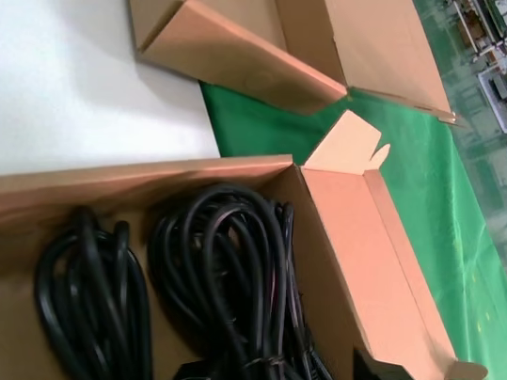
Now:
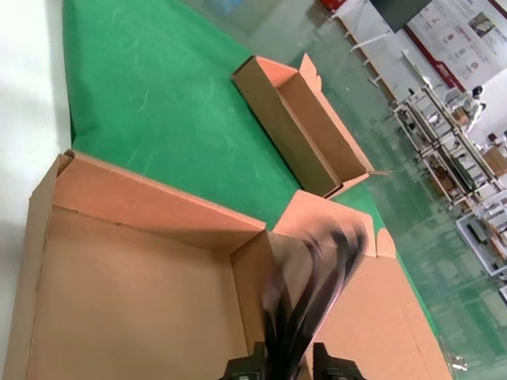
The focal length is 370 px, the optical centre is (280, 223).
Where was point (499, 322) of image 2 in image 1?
[505, 180]
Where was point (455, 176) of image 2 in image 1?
[487, 22]
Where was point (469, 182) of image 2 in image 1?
[502, 28]
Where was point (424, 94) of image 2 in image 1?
out of view
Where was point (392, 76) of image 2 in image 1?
out of view
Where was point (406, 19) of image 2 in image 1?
out of view
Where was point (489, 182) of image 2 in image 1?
out of view
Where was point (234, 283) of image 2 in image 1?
out of view
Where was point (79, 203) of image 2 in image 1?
out of view
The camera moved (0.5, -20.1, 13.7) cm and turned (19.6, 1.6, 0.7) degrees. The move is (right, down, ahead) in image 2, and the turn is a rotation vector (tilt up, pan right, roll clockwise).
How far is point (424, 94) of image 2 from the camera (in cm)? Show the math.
In image 1: out of view, so can't triangulate
Depth ≈ 568.8 cm
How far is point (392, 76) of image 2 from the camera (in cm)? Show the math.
In image 1: out of view, so can't triangulate
Depth ≈ 619.4 cm
